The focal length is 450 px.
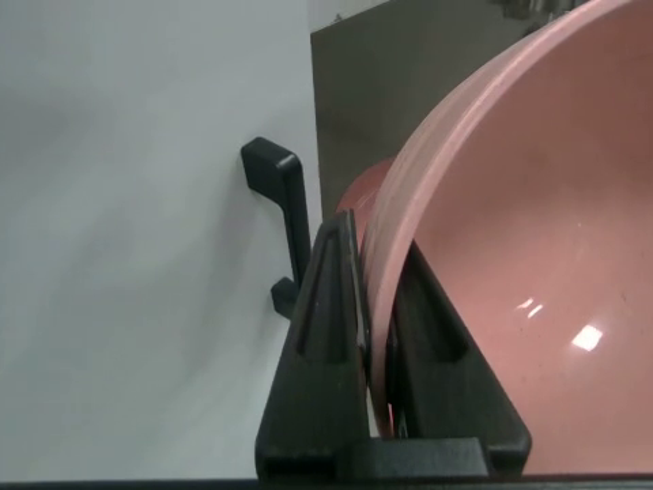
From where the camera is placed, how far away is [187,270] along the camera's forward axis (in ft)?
0.504

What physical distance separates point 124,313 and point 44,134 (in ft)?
0.205

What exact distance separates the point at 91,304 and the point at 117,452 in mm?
75

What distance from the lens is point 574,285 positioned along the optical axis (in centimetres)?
14.4

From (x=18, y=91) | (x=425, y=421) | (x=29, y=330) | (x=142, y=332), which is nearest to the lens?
(x=425, y=421)

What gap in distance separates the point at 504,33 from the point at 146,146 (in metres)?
0.449

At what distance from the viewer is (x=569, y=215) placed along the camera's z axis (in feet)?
0.453

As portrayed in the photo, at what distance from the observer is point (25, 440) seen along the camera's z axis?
13.1 cm

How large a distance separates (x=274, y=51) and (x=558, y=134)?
8.7 centimetres

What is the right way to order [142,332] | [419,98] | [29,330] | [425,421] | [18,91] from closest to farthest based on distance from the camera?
1. [425,421]
2. [18,91]
3. [29,330]
4. [142,332]
5. [419,98]

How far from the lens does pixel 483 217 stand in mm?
132

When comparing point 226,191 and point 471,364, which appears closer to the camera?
point 471,364

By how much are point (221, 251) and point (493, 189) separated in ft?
0.314

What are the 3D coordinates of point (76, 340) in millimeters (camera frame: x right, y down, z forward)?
(-73, 28, 129)

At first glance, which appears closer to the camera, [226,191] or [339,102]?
[226,191]

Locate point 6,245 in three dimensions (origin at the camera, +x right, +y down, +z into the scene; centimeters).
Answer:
(-7.3, 0.0, 10.1)

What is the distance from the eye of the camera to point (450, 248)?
132 mm

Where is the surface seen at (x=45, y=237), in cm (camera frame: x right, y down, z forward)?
(-6.8, -0.2, 10.8)

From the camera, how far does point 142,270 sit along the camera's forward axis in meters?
0.137

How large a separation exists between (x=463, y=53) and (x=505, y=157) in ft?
1.407

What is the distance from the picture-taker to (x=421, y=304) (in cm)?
8.4

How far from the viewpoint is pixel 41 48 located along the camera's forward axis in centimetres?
8.9

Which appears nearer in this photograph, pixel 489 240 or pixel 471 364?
pixel 471 364
